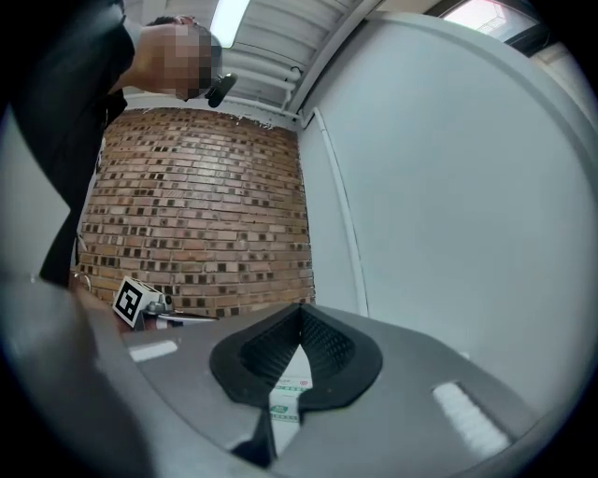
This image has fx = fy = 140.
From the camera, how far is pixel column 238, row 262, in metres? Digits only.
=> 0.750
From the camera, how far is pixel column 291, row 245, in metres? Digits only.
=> 0.939
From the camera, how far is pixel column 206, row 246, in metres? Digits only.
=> 0.689
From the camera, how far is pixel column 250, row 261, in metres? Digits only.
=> 0.784
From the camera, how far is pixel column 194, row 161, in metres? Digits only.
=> 0.764
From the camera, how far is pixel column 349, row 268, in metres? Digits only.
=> 0.655
